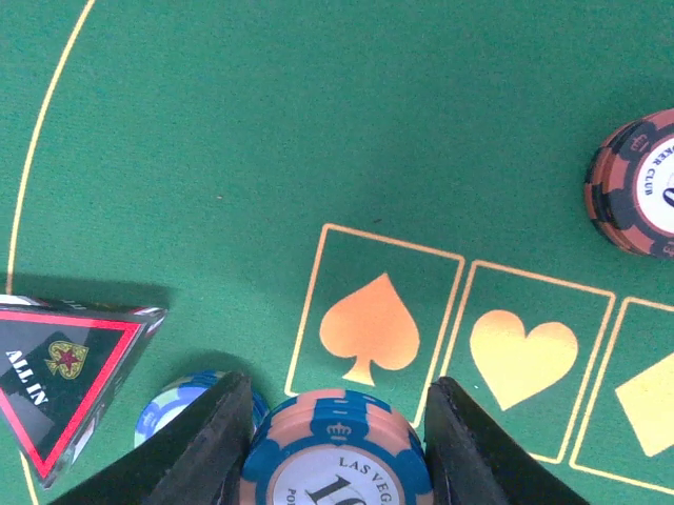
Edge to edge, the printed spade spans 2.6 centimetres.
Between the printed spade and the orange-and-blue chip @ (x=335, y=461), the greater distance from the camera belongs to the printed spade.
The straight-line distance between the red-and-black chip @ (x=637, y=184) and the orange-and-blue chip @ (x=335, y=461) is 10.1 centimetres.
